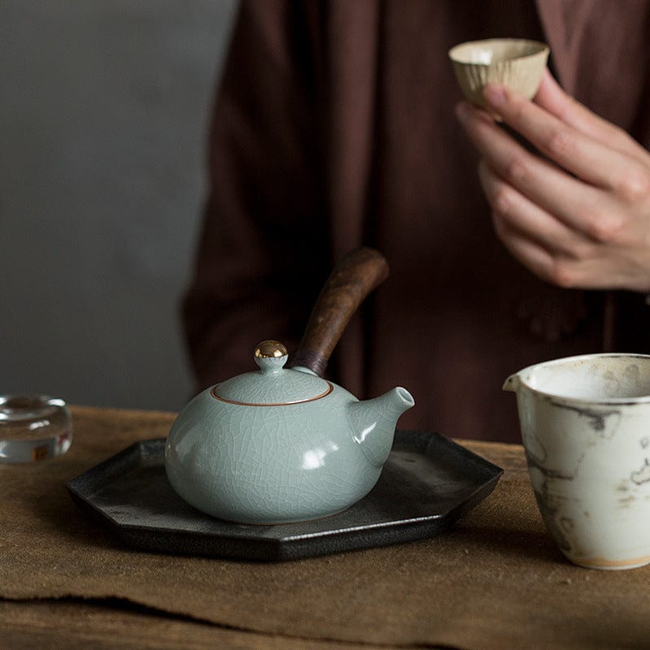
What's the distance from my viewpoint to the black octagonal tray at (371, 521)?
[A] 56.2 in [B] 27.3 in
B
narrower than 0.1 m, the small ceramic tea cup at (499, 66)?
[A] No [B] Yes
B
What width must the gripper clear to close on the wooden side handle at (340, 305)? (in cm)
2.1 cm
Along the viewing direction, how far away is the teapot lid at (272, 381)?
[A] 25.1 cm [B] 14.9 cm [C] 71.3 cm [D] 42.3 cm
C
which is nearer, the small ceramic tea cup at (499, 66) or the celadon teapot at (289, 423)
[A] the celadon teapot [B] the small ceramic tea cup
A
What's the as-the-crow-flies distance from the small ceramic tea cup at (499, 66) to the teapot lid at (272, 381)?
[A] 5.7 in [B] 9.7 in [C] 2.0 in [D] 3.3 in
B
